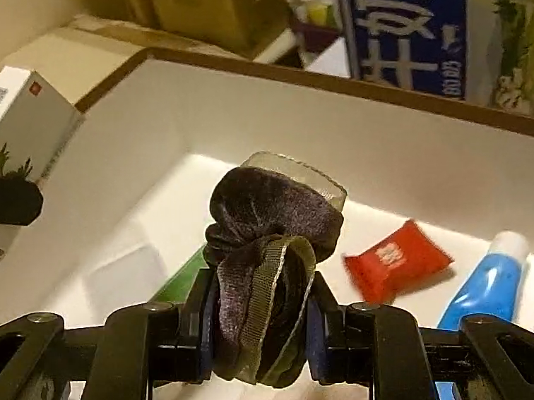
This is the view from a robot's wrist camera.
Tell me which way the red candy packet located at (395, 266) should move sideways to be centred in the frame.
Left
In the camera's frame, what displacement brings the white cap located at (508, 243) to where the red candy packet located at (395, 266) is? Give left/right, up/down and forward/back.
Left by 3.0 in, then down by 0.6 in, then forward by 0.6 in
